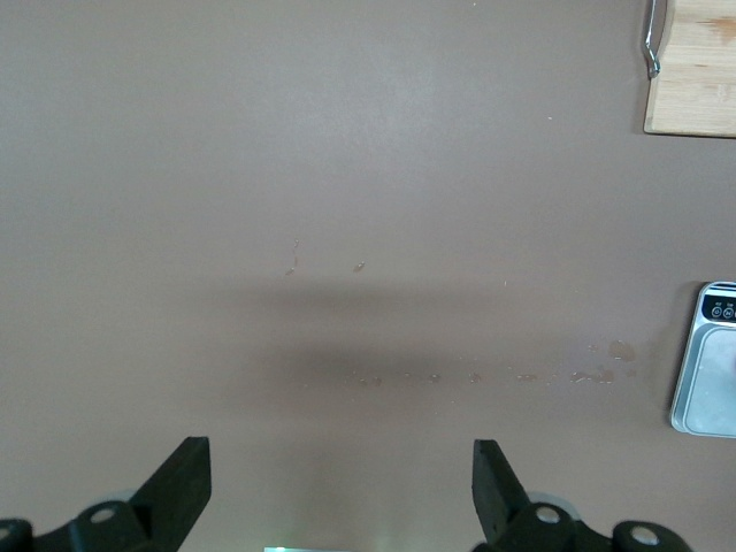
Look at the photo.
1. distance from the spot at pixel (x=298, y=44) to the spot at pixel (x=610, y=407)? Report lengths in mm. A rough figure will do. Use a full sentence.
Taking depth into account, the spot at pixel (x=298, y=44) and the spot at pixel (x=610, y=407) are 600 mm apart.
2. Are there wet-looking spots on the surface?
Yes, there are several small wet-looking spots.
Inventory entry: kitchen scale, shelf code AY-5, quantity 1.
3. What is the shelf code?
It is AY-5.
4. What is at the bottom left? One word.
Gripper
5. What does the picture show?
Two black gripper fingers reach over a plain greyish surface with wet spots, with a wooden board and a silver device partly in view on the right.
